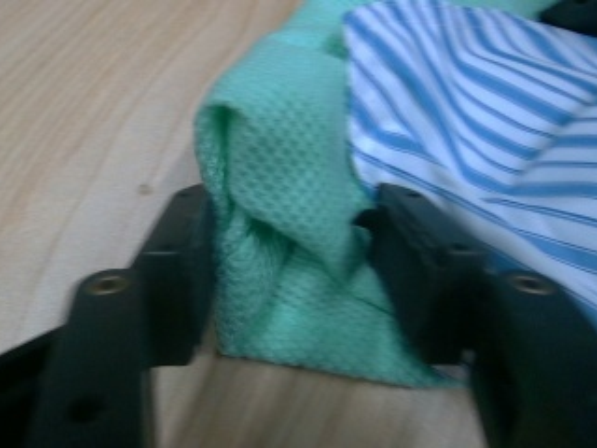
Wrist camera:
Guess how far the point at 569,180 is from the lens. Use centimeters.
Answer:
About 10.9 centimeters
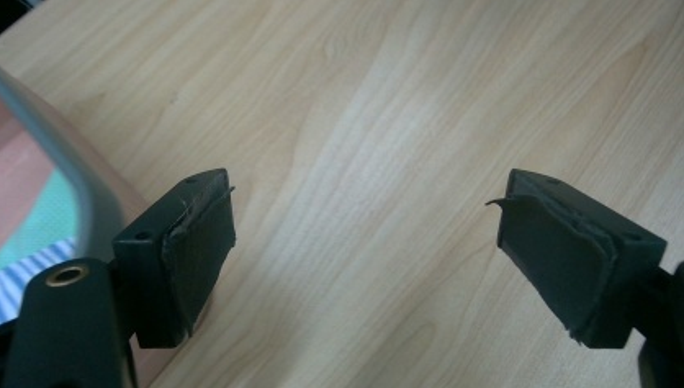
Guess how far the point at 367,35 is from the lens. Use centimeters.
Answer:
About 24.2 centimeters
